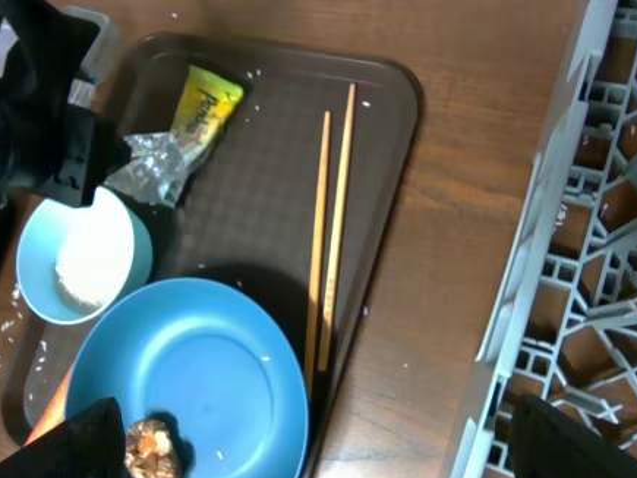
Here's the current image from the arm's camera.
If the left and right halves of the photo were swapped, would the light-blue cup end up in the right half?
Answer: yes
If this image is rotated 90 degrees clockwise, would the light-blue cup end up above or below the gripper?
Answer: above
